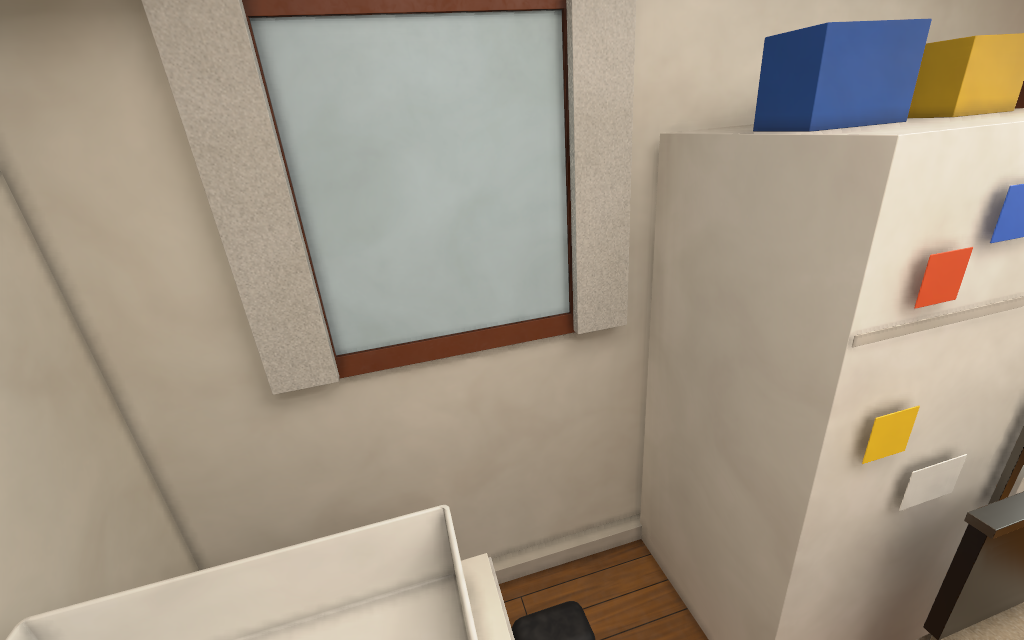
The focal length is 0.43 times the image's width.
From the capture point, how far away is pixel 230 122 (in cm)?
115.5

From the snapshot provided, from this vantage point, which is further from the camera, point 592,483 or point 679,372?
point 592,483

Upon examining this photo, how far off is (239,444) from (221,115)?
1.06 meters

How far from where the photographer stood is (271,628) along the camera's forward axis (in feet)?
3.21

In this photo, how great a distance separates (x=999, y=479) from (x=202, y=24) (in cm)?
253.3

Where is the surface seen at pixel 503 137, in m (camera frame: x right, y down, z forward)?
(-0.026, -0.567, 1.424)

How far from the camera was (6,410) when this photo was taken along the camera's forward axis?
1.04 metres

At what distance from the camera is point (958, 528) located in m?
1.50

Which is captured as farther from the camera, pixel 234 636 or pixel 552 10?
pixel 552 10

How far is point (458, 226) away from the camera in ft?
4.88

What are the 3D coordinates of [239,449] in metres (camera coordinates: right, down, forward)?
(-0.943, 0.448, 1.585)

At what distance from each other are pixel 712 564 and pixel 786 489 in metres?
0.60

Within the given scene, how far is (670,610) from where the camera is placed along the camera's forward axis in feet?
6.33

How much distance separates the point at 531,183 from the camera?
1502mm

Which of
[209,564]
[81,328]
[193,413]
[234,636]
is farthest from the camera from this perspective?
[209,564]

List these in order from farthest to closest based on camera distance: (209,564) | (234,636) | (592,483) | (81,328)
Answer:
(592,483), (209,564), (81,328), (234,636)

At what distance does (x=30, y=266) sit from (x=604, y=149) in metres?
1.61

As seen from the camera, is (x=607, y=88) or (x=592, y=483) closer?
(x=607, y=88)

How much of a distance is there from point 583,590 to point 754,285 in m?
1.56

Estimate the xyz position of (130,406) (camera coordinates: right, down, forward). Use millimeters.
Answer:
(-1194, 271, 1434)

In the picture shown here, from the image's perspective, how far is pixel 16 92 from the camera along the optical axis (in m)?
1.10

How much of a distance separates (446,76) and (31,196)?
1124 mm

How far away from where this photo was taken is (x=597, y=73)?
136.0 cm
